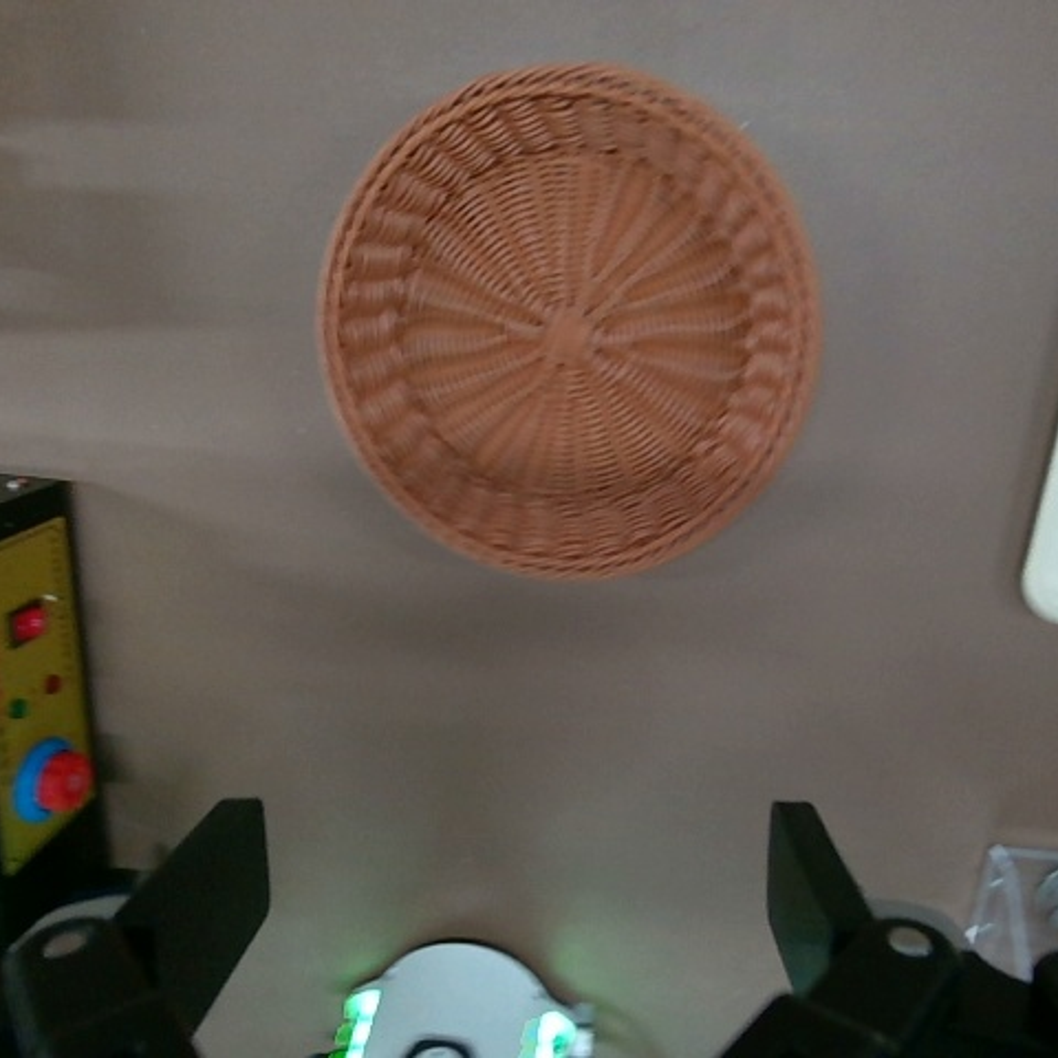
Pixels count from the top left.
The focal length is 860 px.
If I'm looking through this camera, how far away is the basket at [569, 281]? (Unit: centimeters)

about 53.1 centimeters

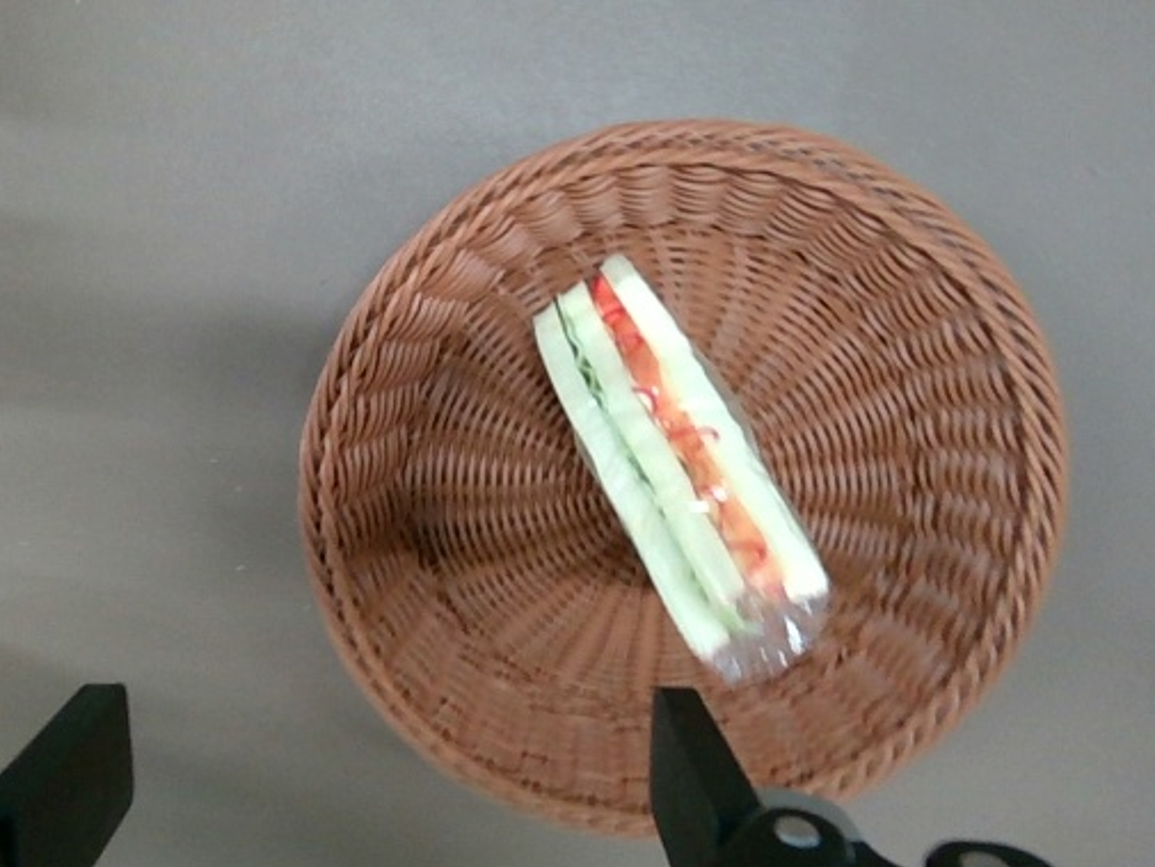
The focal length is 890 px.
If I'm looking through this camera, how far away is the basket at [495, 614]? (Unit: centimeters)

about 40.3 centimeters

